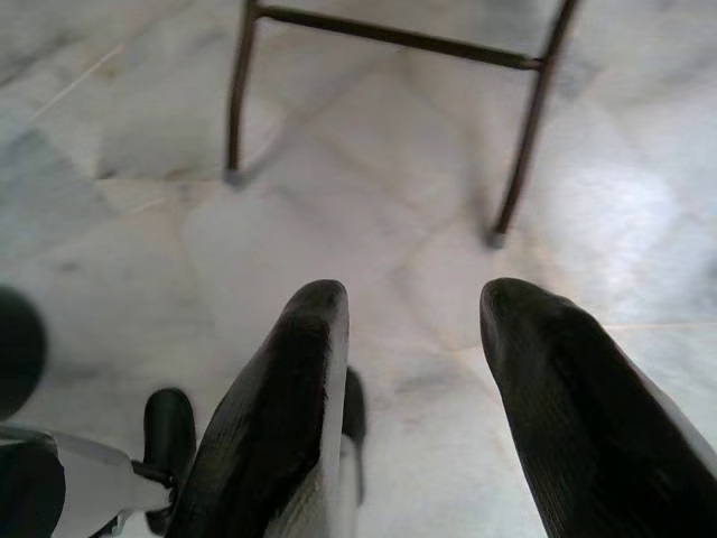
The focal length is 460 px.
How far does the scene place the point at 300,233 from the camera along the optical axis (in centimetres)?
70.7

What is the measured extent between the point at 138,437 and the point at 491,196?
2.140 feet

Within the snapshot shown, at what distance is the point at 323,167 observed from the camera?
0.735 meters

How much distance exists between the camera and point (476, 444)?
636 mm

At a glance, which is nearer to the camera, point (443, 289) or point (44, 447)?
point (44, 447)

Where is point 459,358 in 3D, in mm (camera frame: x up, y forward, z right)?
(-135, 655, 151)

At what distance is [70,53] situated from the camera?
2.710 ft

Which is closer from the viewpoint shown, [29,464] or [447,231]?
[29,464]

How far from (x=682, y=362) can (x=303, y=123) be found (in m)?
0.677

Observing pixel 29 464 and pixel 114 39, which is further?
pixel 114 39

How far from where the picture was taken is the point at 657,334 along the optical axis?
2.100 feet

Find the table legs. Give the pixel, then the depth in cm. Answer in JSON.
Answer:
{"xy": [239, 95], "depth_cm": 66.5}

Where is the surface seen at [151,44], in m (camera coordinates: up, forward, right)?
(0.399, 0.814, -0.367)

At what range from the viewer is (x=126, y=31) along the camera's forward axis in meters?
0.821

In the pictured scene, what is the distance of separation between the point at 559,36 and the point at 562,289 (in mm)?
339

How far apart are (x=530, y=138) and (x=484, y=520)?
517 millimetres

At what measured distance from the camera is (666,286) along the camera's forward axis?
647mm

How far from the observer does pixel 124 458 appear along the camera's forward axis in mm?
435
